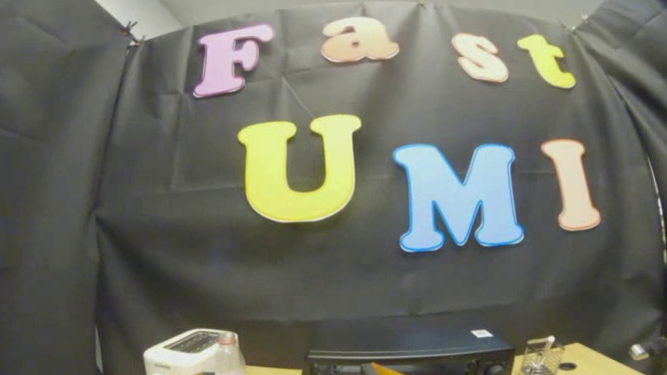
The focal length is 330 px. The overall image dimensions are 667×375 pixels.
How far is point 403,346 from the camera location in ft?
1.539

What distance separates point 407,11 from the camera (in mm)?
1075

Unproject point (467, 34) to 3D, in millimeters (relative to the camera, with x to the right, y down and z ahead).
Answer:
(541, -682, 1028)

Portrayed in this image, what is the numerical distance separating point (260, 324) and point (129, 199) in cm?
61.4

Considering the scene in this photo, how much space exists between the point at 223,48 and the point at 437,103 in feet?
2.681

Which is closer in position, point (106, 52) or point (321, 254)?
point (321, 254)

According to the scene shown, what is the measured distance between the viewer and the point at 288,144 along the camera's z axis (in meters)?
0.925

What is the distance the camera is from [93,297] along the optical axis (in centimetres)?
71.3

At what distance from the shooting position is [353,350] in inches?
18.17

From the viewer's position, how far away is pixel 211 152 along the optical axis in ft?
3.051

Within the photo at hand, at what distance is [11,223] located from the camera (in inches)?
19.26

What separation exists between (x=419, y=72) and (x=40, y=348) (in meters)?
1.481

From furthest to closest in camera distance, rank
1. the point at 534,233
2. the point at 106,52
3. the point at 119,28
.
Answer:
the point at 119,28
the point at 106,52
the point at 534,233

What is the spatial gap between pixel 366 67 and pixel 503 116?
0.477 m

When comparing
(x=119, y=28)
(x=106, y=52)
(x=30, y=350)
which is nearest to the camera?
(x=30, y=350)

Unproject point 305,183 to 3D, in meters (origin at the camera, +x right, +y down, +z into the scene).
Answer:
(-0.078, -0.015, 0.885)

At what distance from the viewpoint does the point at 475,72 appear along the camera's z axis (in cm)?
97.4

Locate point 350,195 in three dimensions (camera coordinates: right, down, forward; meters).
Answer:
(0.047, 0.025, 0.854)

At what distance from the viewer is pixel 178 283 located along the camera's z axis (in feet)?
2.629

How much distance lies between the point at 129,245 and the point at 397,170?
84.9 cm

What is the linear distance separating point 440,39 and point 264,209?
3.072ft

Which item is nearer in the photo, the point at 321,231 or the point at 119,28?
the point at 321,231

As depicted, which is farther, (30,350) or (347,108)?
(347,108)
